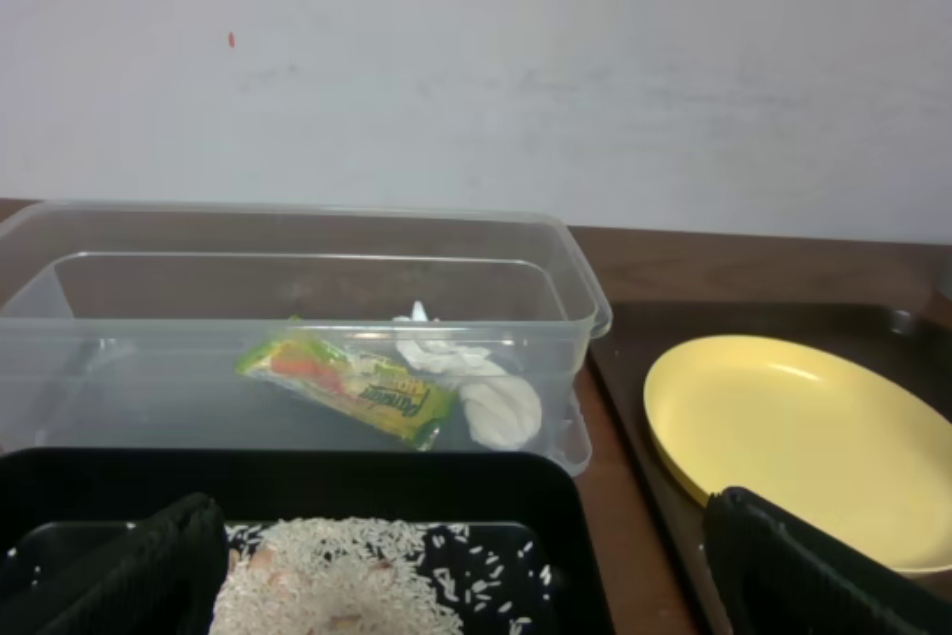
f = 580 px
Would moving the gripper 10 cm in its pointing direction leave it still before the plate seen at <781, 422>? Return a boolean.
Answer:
True
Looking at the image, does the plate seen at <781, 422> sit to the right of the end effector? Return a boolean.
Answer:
True
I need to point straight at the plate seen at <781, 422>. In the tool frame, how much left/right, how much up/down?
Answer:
20.1 cm right / 14.4 cm down
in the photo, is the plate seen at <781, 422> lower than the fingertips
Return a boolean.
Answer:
False
